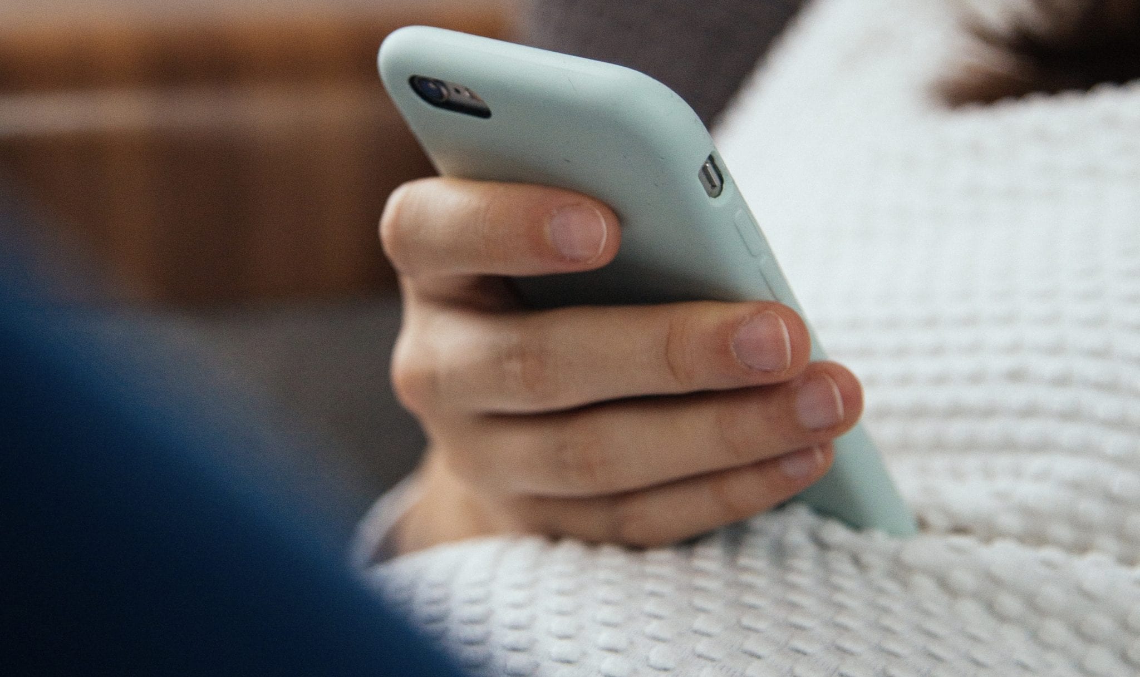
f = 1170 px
From the viewpoint of this photo, the mint green phone case is 21.0 cm away.
As the crow flies, point <578, 531> to the mint green phone case at <634, 181> is 9.5 cm.
The range offset of point <1114, 22> beyond point <1013, 359> is 4.9 cm.
The straight-line distance between point <1013, 359> and point <1114, 22> is 10.8 cm.
Along the camera's viewing axis, point <578, 531> is 27.0 cm out.
From the viewpoint of this photo, point <423, 378> is 28.3 cm away.
